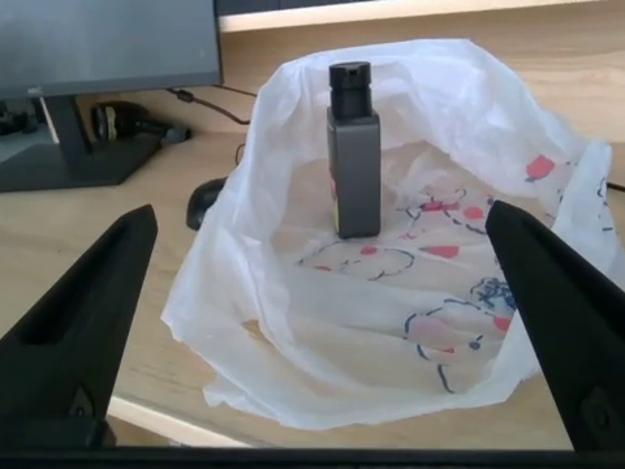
depth to the white plastic shopping bag: 25.9 cm
the dark grey pump bottle real width: 3.9 cm
the dark grey pump bottle max extent: 14.0 cm
